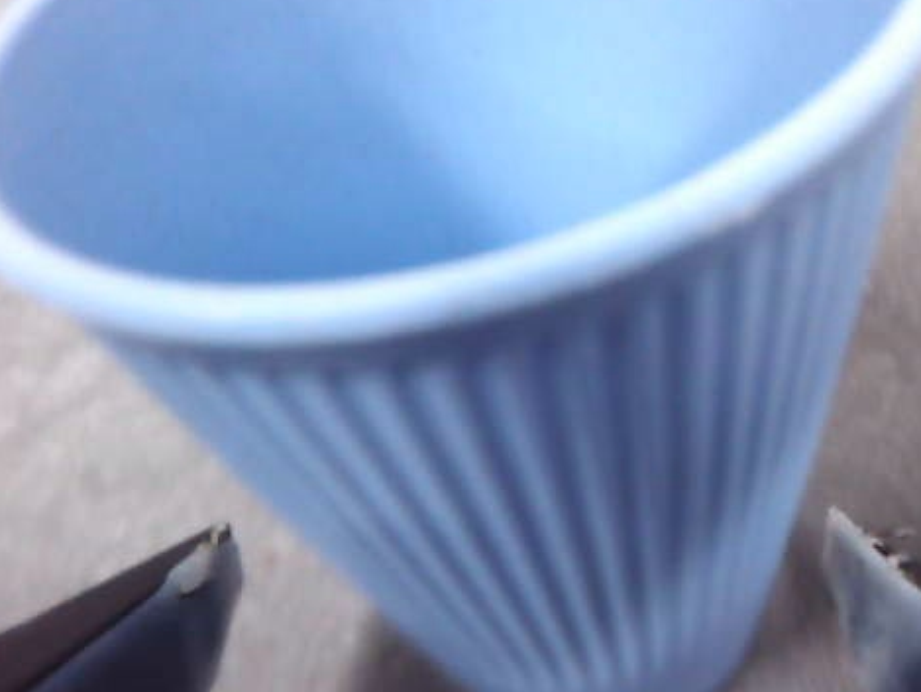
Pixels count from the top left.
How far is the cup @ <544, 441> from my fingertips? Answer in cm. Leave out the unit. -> 7.3
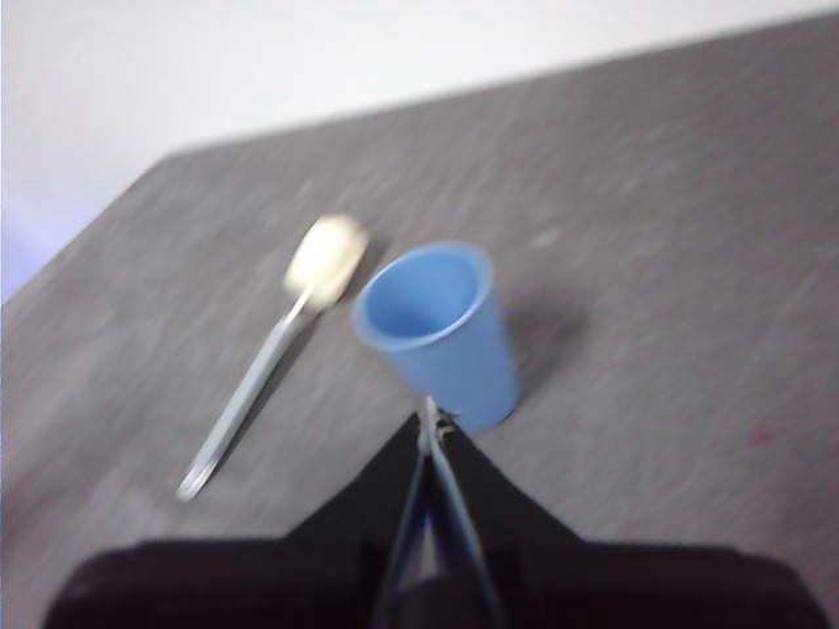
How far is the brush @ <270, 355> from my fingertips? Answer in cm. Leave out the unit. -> 39.8
